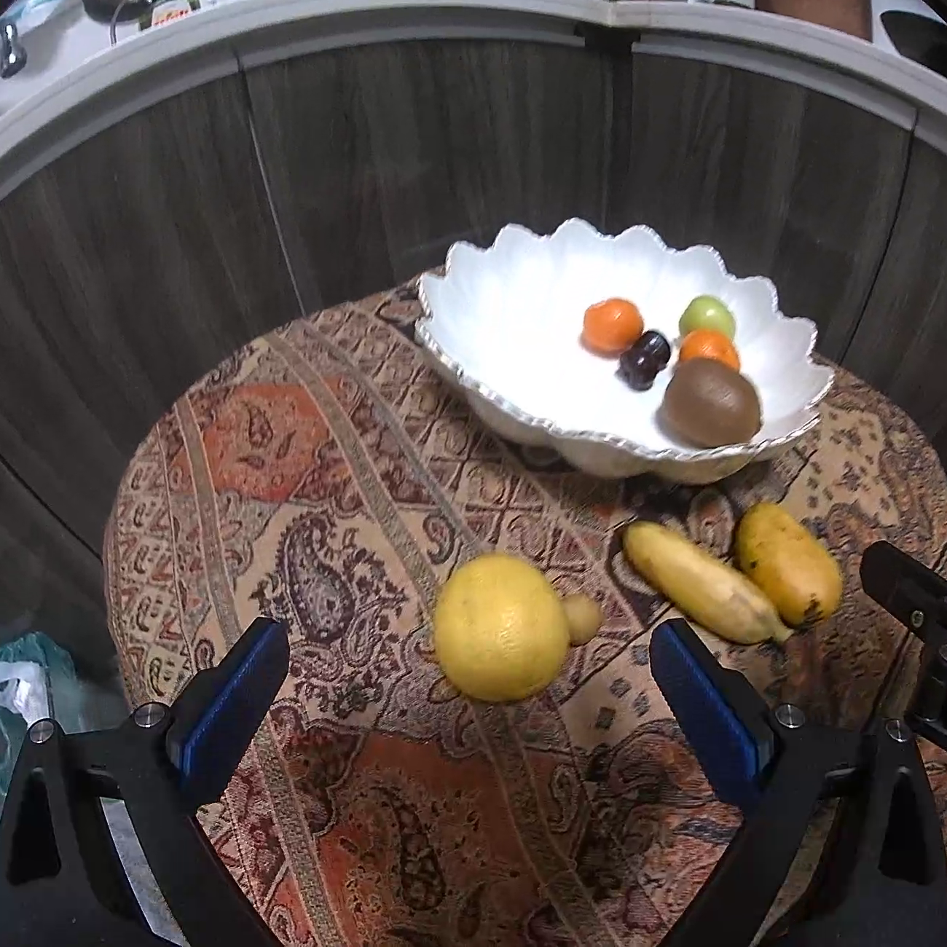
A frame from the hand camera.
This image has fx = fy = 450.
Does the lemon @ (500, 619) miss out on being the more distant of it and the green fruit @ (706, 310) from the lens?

yes

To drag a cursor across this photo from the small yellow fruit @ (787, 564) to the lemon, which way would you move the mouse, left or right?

left

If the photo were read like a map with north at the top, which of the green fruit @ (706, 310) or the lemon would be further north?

the green fruit

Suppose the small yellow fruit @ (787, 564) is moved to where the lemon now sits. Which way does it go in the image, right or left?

left

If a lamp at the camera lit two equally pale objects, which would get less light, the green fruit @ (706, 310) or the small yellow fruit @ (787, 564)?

the green fruit

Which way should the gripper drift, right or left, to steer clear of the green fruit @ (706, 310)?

left

